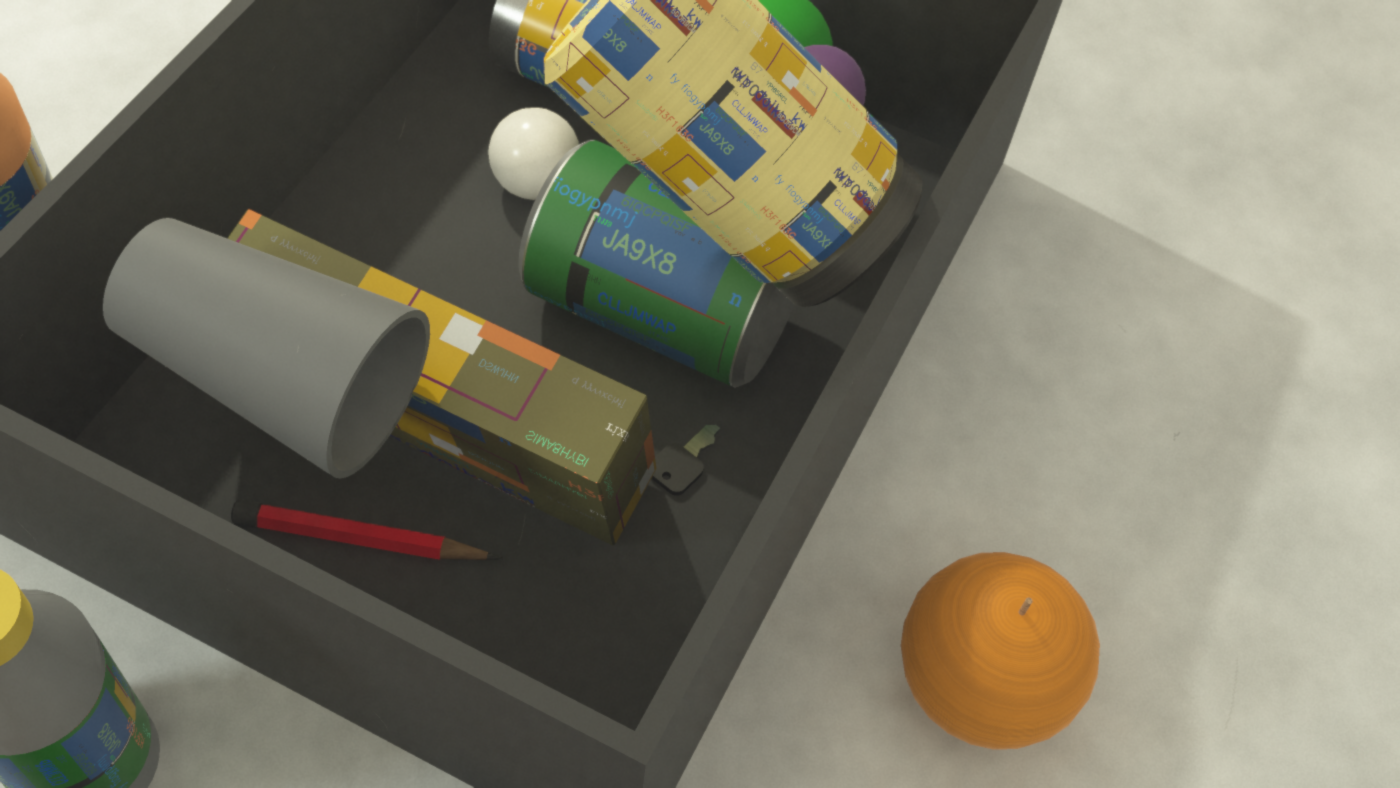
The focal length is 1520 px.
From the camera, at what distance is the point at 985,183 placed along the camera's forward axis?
71.7 cm

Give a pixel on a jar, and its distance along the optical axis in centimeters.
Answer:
(741, 135), 54.6 centimeters

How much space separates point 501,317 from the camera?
0.690 m

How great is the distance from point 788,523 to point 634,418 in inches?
2.77

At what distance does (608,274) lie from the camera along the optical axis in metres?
0.637

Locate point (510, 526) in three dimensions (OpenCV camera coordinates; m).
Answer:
(-0.079, 0.055, 0.634)

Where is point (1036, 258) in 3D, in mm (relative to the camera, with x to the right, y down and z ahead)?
(163, -66, 736)

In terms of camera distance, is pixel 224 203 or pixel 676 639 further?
pixel 224 203

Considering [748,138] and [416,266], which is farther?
[416,266]

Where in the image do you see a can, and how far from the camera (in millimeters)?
(645, 268), 631 millimeters

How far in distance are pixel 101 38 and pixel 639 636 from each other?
0.423 meters

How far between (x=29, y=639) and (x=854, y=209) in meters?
0.315

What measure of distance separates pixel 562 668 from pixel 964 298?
0.265 metres

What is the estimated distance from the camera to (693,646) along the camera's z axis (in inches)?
19.10

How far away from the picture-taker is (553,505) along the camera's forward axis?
620 millimetres

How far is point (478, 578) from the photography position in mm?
620

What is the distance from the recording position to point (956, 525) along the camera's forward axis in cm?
65.3

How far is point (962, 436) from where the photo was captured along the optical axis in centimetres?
67.8

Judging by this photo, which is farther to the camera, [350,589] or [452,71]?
[452,71]
